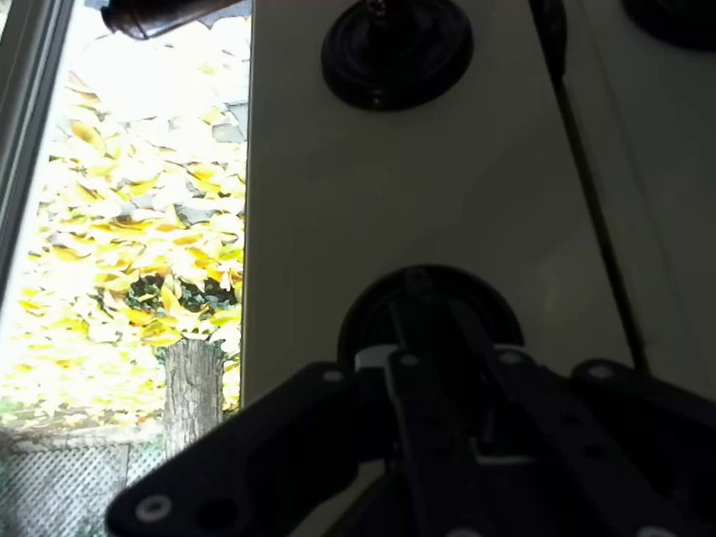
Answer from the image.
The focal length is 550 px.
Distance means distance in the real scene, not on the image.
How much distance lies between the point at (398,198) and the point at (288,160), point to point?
5.6 cm

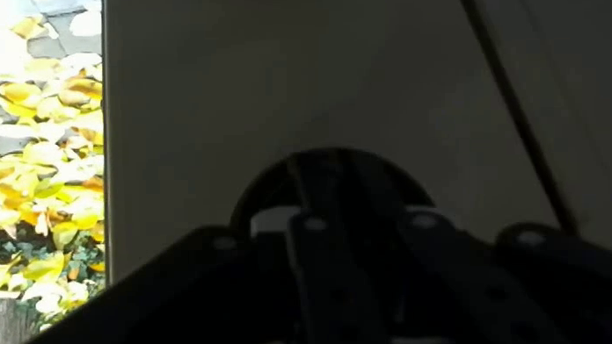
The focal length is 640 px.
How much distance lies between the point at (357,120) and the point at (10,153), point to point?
277.8 cm

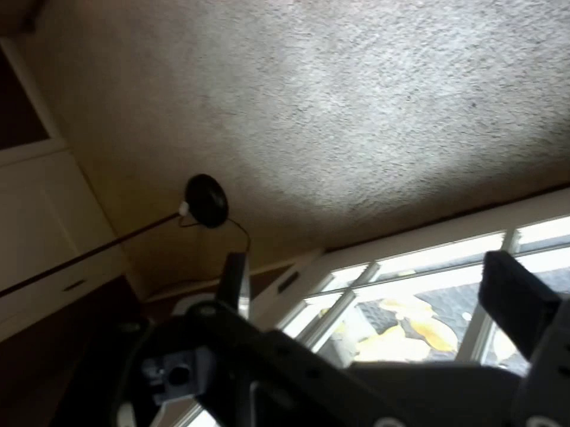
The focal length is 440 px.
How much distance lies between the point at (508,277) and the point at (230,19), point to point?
157.0 cm

